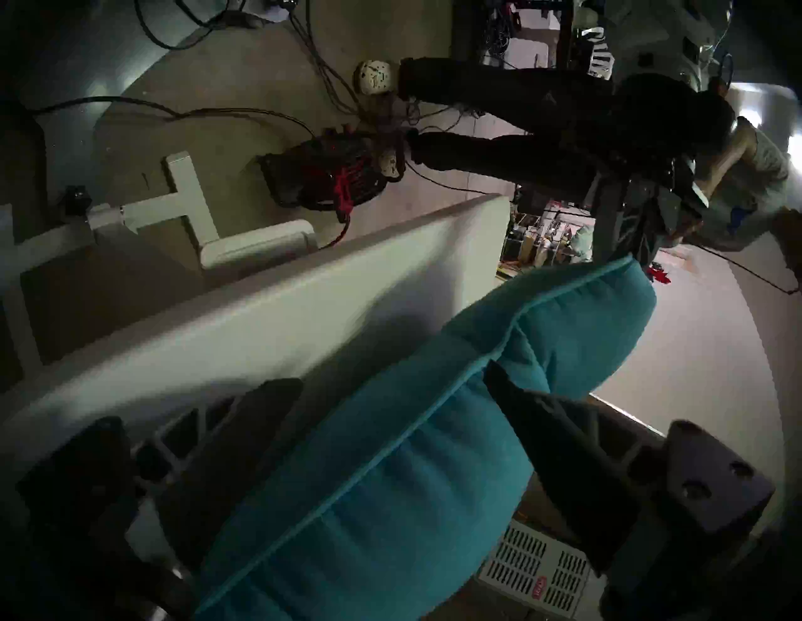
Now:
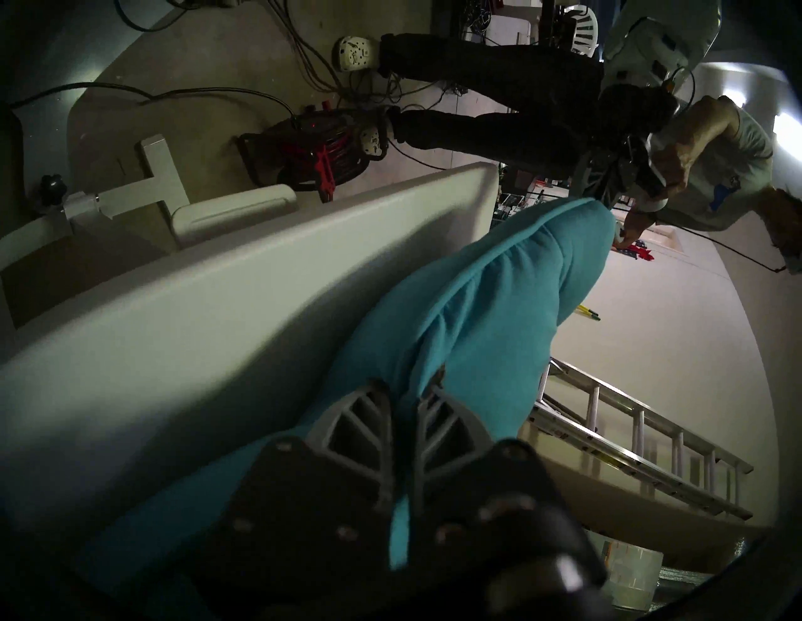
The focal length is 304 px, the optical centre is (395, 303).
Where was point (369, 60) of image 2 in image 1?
[389, 84]
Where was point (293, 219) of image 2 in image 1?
[307, 263]
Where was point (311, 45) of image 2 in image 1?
[334, 68]
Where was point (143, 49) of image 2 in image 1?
[169, 67]
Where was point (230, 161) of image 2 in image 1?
[253, 179]
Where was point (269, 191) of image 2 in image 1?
[287, 226]
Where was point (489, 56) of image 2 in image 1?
[506, 80]
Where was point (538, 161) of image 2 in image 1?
[556, 185]
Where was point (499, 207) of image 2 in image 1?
[514, 227]
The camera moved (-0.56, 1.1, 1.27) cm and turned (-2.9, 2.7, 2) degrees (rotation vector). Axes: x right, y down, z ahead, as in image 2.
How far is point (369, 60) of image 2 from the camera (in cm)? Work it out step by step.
Match in image 1: (389, 84)
Lens distortion: too large to triangulate
Estimated depth ≈ 104.4 cm
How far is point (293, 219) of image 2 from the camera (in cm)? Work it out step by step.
Match in image 1: (307, 263)
Lens distortion: small
Corrected for the turn = (307, 263) rotated by (2.9, -2.7, -2) degrees = (289, 250)
Disparity in y = 250 - 219 = 31 px
Pixels from centre = 250 - 303 = -53 px
Depth = (focal length * move down - pixels from centre * move ahead) / disparity = (304 * 1.1 - (-53) * 1.27) / 31 = (334.4 - (-67.31)) / 31 = 401.71 / 31 = 13.0 cm
